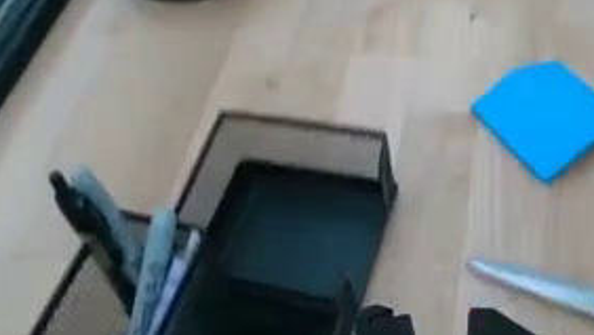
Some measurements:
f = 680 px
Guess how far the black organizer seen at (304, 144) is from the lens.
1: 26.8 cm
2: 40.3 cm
2
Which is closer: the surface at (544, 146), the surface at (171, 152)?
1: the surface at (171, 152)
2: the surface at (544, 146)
2
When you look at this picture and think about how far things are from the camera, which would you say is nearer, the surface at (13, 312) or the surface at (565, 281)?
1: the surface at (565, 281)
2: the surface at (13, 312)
1
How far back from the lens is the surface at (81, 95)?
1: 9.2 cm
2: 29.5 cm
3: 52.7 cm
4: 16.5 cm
3
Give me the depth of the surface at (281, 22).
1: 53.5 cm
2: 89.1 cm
1
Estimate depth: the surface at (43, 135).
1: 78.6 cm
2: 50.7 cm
2
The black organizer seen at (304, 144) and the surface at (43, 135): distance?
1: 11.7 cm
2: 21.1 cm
2
